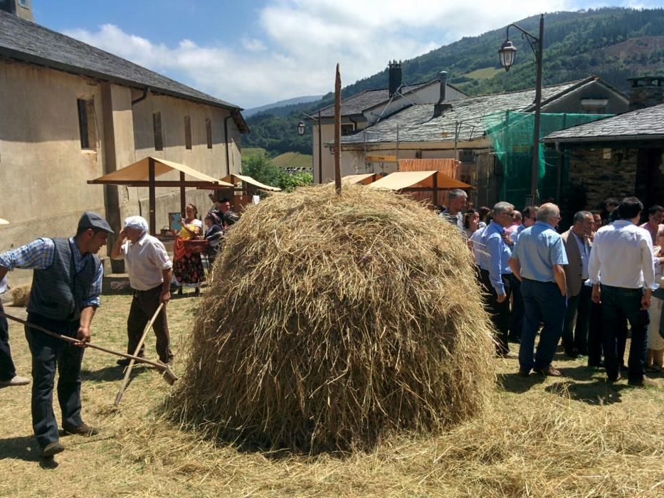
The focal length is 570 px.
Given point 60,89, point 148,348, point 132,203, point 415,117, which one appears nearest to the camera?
point 148,348

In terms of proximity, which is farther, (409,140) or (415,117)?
(415,117)

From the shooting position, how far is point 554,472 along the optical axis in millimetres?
3816

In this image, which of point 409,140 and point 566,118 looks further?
point 409,140

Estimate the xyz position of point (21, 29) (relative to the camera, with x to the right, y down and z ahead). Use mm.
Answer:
(-7905, -5594, 14458)

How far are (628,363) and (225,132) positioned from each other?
23.0m

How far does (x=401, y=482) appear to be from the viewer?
378 centimetres

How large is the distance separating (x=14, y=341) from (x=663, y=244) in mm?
8229

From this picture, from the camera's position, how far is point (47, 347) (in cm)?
443

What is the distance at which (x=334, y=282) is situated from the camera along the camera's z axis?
4211 mm

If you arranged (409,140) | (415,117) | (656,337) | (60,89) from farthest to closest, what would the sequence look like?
(415,117)
(409,140)
(60,89)
(656,337)

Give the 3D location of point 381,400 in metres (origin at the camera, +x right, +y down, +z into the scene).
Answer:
(0.37, 1.12, 4.21)

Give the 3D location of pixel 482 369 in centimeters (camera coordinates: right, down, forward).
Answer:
(125, 100, 469)

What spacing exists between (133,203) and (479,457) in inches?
567

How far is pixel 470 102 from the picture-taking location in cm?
2639

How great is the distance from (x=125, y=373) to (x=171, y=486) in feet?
7.39

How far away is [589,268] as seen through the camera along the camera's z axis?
19.2ft

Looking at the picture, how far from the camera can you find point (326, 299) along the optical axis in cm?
416

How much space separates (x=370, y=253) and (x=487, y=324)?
1.89 meters

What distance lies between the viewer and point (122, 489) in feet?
12.6

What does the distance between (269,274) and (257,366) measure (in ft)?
2.29

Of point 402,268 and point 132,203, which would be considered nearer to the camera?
point 402,268

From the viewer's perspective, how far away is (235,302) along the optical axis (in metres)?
4.42
